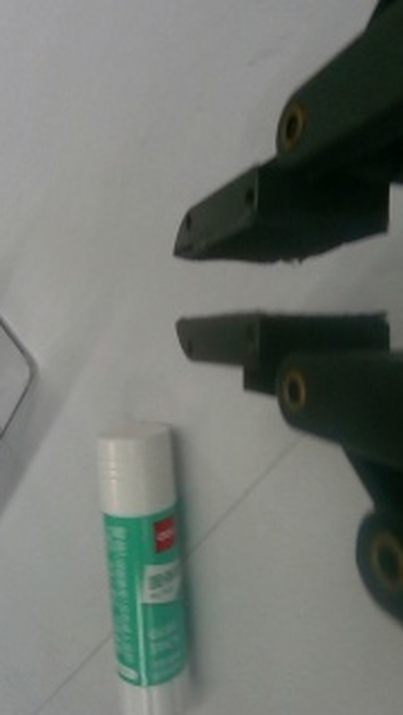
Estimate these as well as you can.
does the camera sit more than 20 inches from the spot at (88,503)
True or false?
false

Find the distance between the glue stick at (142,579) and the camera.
around 6.3 inches

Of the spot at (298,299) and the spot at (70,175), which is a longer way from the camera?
the spot at (70,175)

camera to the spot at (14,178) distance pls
around 8.4 inches

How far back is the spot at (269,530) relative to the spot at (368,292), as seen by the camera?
around 0.9 inches

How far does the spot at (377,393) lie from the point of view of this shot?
around 2.2 inches

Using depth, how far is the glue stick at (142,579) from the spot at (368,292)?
around 4.5 inches

